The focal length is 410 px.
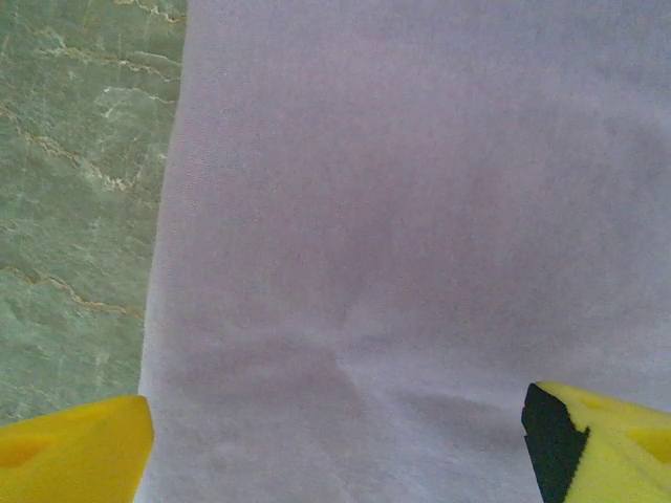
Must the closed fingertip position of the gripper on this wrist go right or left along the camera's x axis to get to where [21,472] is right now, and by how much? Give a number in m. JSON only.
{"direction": "left", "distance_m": 0.047}

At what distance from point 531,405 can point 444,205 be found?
6.3cm

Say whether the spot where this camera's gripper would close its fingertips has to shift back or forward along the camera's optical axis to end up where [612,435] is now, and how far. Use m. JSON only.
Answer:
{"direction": "back", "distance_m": 0.027}

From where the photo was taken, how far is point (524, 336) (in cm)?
12.9

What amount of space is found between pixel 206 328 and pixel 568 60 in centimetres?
14.5

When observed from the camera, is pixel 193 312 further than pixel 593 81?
Yes

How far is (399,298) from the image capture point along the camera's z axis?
0.443 ft

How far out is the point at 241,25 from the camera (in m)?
0.137

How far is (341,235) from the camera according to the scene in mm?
137

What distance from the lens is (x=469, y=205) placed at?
0.129 metres

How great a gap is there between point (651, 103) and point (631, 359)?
3.00 inches

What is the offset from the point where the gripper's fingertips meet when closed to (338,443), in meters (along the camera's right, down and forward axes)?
(0.001, 0.032, 0.049)

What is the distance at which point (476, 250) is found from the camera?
0.130 meters

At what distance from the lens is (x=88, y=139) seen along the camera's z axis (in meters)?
0.150

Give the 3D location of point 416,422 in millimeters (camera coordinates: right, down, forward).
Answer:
(29, 57, 137)

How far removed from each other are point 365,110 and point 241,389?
105 millimetres

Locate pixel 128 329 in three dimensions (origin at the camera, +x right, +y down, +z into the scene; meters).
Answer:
(-0.075, 0.029, 0.153)

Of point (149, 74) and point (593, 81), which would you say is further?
point (149, 74)

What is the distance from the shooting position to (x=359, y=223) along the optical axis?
13.5cm

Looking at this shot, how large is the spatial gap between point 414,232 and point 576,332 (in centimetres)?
5.8

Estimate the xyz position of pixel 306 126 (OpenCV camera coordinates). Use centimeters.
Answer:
(-0.8, -4.2, 13.6)

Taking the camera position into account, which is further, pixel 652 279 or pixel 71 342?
pixel 71 342

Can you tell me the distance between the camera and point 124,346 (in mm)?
154

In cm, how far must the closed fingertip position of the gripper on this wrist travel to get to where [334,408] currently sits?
5.2

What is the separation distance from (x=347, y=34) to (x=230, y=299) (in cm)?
9.7
